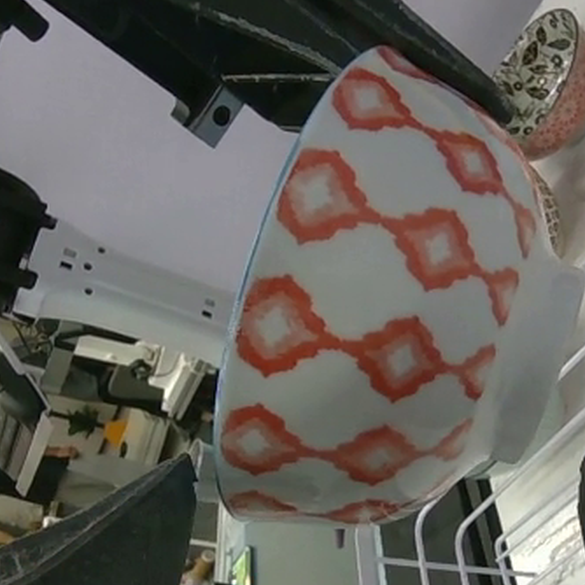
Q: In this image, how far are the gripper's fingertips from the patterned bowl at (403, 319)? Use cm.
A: 4.4 centimeters
